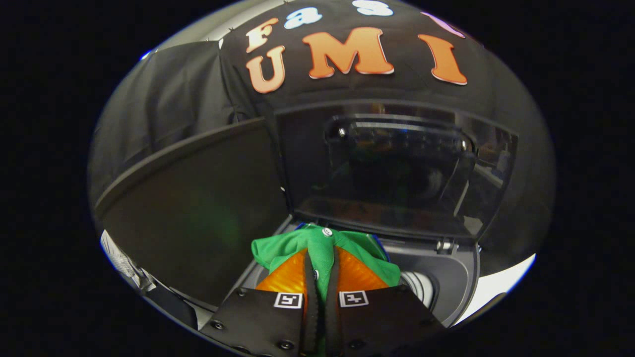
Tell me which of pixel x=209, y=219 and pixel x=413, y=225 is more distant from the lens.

pixel x=413, y=225

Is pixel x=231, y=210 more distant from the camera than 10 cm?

Yes.

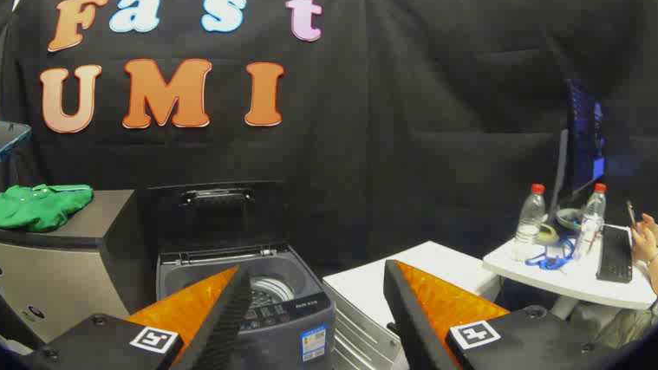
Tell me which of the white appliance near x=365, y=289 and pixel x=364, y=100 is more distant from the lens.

pixel x=364, y=100

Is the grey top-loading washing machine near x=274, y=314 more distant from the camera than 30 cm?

Yes.

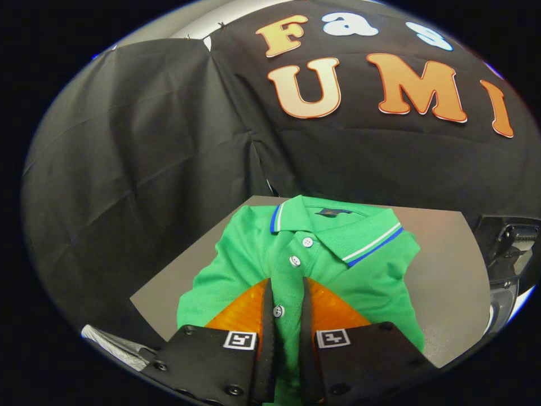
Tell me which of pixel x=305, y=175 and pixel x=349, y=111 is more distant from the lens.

pixel x=305, y=175

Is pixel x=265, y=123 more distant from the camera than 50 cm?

Yes.

